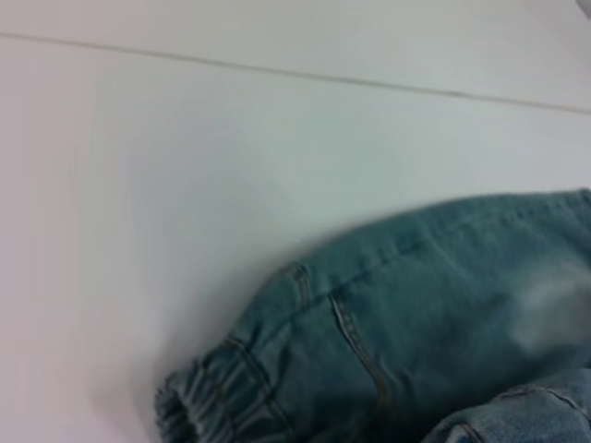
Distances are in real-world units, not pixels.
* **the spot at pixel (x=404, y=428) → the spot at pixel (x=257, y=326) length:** 10 centimetres
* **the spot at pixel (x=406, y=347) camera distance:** 32 centimetres
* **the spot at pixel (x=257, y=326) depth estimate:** 28 centimetres
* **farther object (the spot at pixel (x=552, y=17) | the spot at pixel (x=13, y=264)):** the spot at pixel (x=552, y=17)
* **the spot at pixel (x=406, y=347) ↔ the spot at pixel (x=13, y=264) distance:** 21 centimetres
